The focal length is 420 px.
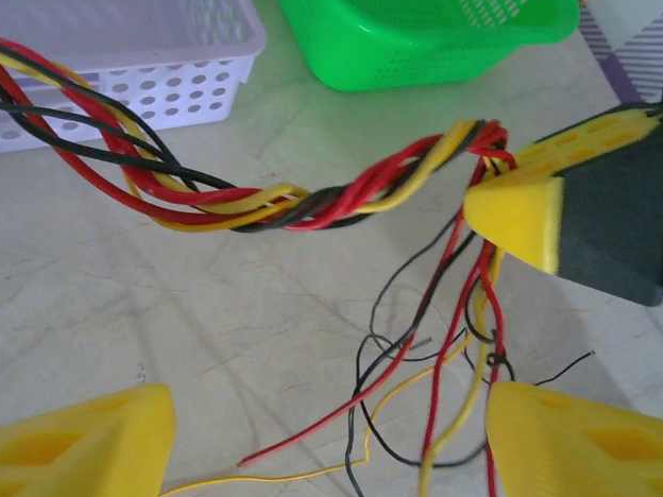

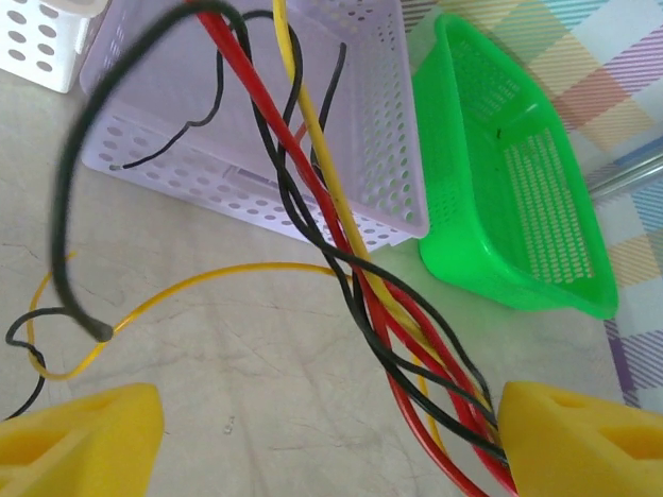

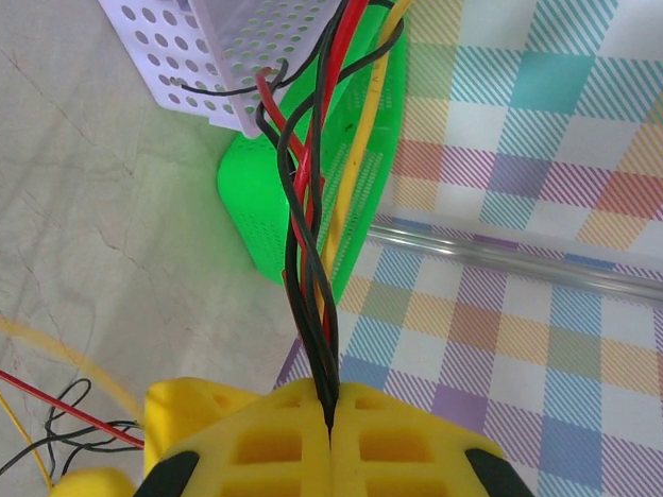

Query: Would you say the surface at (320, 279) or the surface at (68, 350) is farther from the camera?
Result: The surface at (68, 350)
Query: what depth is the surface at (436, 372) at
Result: 76.2 centimetres
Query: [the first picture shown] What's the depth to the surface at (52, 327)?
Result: 22.3 centimetres
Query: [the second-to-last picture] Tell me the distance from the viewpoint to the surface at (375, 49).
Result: 48.2 centimetres
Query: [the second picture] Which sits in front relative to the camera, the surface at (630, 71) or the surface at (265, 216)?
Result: The surface at (265, 216)
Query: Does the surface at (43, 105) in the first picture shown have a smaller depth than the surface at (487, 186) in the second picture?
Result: Yes
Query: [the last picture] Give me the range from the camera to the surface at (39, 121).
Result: 22.3 centimetres
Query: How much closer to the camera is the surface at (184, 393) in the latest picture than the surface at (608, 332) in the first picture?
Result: 26.1 centimetres
